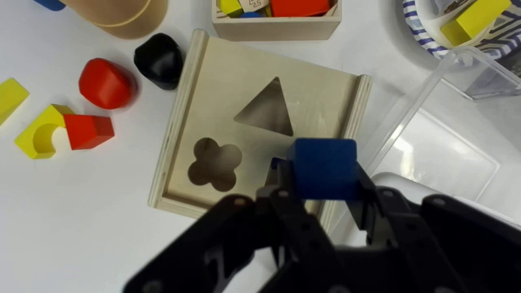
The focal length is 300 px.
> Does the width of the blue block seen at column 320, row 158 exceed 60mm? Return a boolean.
false
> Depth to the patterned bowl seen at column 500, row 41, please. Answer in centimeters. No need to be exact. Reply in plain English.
The estimated depth of the patterned bowl seen at column 500, row 41 from the camera is 34cm.
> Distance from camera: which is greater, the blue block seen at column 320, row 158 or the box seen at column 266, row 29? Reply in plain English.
As for the blue block seen at column 320, row 158 and the box seen at column 266, row 29, the farther away is the box.
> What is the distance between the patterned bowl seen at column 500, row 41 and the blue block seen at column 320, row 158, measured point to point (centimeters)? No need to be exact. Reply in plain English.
Measured point to point, the patterned bowl seen at column 500, row 41 and the blue block seen at column 320, row 158 are 33cm apart.
